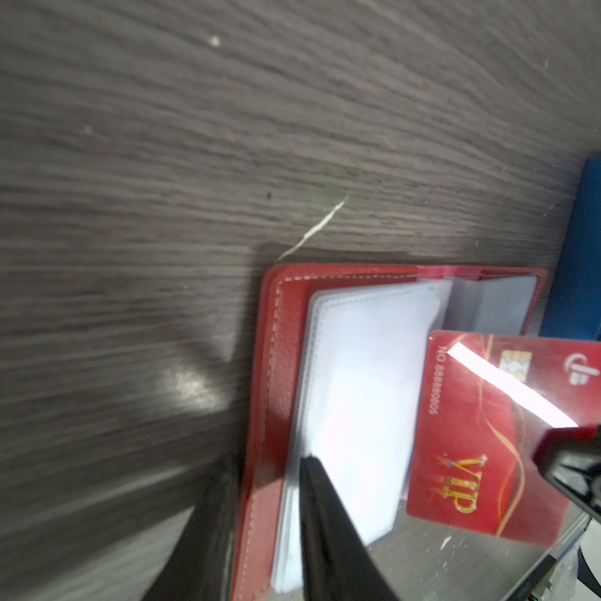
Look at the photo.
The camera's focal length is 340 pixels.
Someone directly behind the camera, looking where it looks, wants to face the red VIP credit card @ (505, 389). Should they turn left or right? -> right
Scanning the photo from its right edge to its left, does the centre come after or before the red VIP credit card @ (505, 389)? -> after
